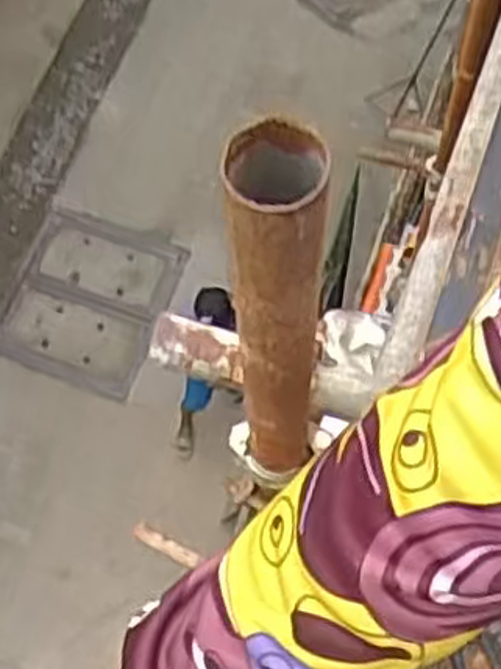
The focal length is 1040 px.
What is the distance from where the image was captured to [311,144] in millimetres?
474

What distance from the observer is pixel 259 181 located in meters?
0.508

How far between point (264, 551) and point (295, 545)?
2.2cm

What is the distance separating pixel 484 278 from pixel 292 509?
1.929 feet

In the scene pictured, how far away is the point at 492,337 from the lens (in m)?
0.283

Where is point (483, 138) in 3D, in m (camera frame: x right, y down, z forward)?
(0.246, -0.205, 1.106)

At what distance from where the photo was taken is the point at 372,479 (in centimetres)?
31.0

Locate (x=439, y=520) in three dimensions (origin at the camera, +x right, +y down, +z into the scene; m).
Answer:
(0.054, 0.053, 0.292)

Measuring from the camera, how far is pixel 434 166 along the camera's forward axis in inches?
94.99

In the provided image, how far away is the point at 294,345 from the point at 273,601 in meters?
0.267

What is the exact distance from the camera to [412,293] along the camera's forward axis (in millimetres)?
1030

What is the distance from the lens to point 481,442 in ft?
0.923

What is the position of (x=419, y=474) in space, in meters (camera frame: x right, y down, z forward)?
(0.048, 0.040, 0.293)

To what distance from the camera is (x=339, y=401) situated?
2.972 feet

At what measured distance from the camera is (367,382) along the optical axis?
2.987 ft
